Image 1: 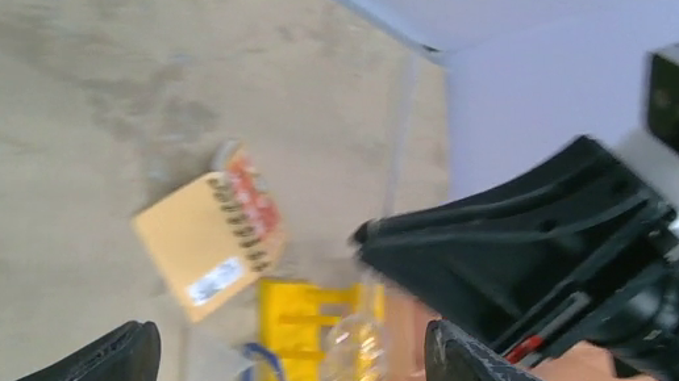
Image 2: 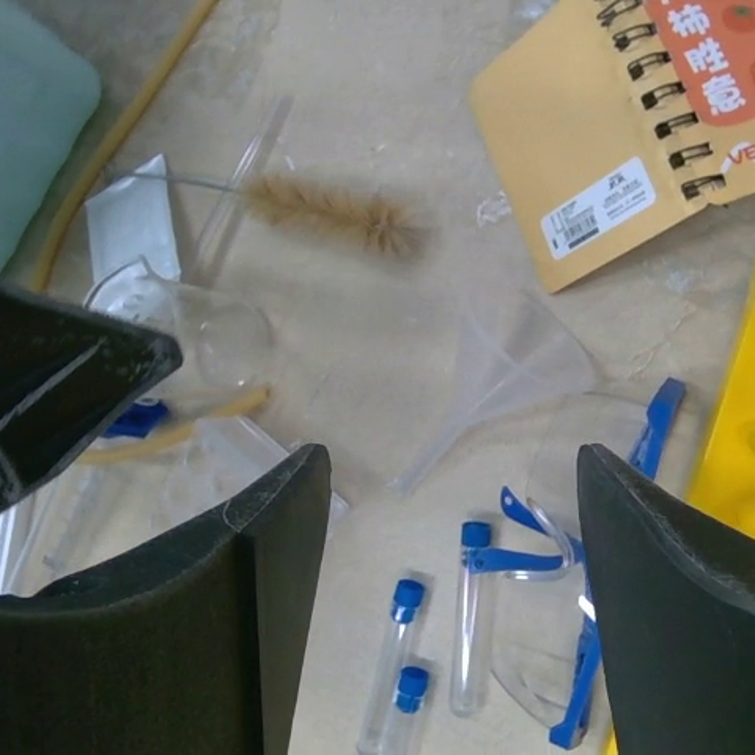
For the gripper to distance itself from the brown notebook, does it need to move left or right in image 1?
right

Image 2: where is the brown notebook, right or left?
right

